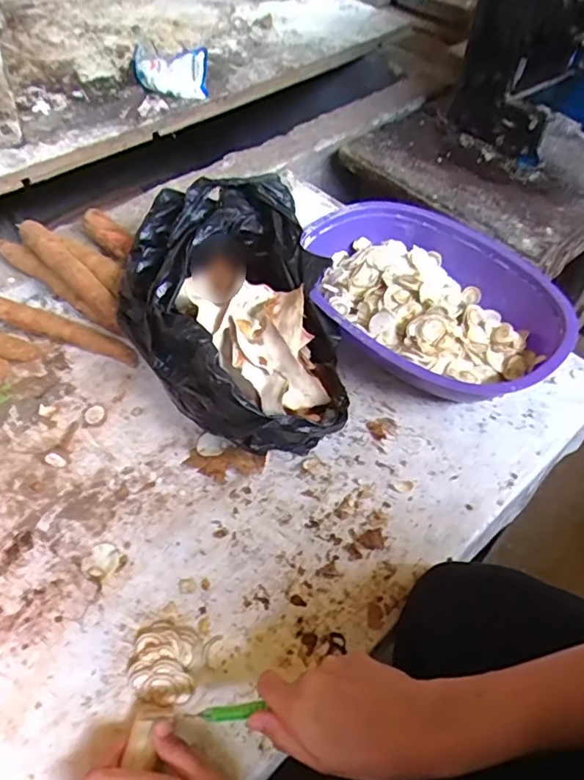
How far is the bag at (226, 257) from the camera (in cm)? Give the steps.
Endpoints: (253, 176), (253, 453)
Physical size ≈ 28.3 cm
Size in pixels = 453 − 176 = 277 px
Focal length ≈ 550 px
Depth = focal length × physical size / size in pixels = 550 × 28.3 / 277 = 56.2 cm
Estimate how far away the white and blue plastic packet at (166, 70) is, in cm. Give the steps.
Endpoints: (133, 71), (207, 71)
Physical size ≈ 11.8 cm
Size in pixels = 207 − 133 = 74 px
Depth = focal length × physical size / size in pixels = 550 × 11.8 / 74 = 87.7 cm
